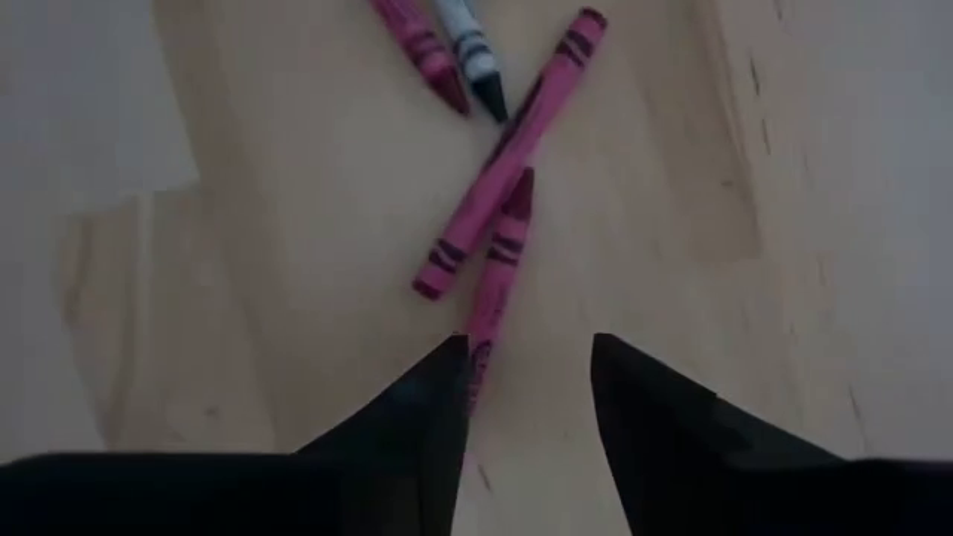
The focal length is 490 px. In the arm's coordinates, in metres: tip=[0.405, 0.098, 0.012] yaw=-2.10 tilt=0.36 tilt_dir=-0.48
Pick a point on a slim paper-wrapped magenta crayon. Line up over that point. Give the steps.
Slim paper-wrapped magenta crayon: at (511, 233)
Spot straight below the gripper: (521, 340)
Offset right in the image ≈ -0.004 m
Offset up in the image ≈ 0.028 m
Image right, in the arm's axes = (cos(yaw), sin(yaw)) = (cos(-2.10), sin(-2.10)) = (-0.505, -0.863)
Image up, in the arm's axes = (-sin(yaw), cos(yaw)) = (0.863, -0.505)
Move = offset right · image right + offset up · image up = -0.004 · (-0.505, -0.863) + 0.028 · (0.863, -0.505) = (0.026, -0.011) m
Target = tip + move = (0.405, 0.098) + (0.026, -0.011) = (0.431, 0.087) m
Length of the move = √(0.026² + (-0.011)²) = 0.028 m
Lined up to begin with (within 0.02 m)? 0.028 ≥ 0.02, so no
